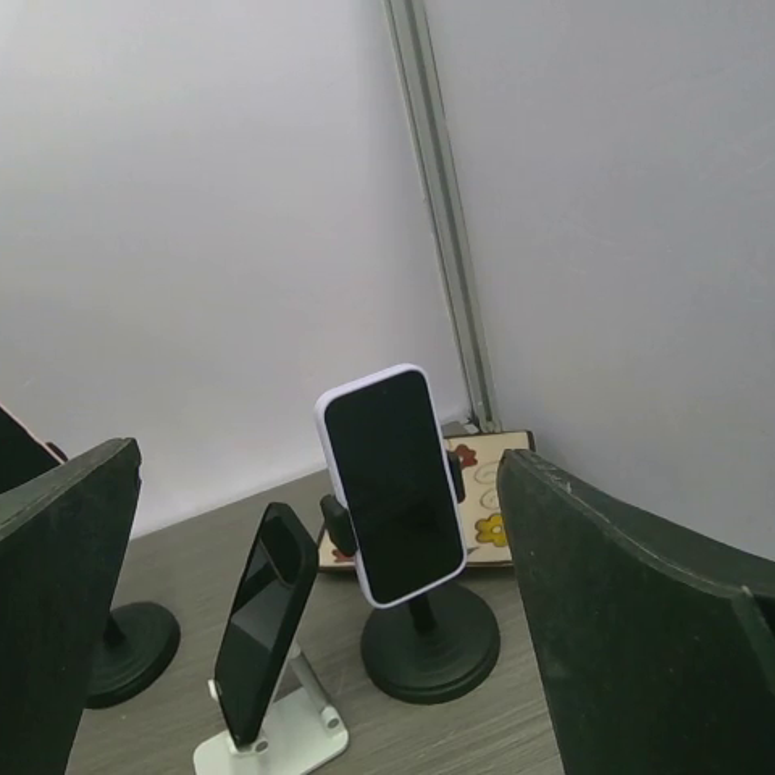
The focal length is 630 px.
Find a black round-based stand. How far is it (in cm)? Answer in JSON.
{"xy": [428, 645], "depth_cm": 48.6}
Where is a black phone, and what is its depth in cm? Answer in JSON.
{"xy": [265, 620], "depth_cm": 40.2}
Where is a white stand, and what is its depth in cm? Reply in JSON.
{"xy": [276, 746], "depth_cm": 46.0}
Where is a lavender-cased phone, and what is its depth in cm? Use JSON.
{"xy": [394, 485], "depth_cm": 38.5}
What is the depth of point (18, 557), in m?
0.094
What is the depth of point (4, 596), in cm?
9.0
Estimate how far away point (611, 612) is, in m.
0.091
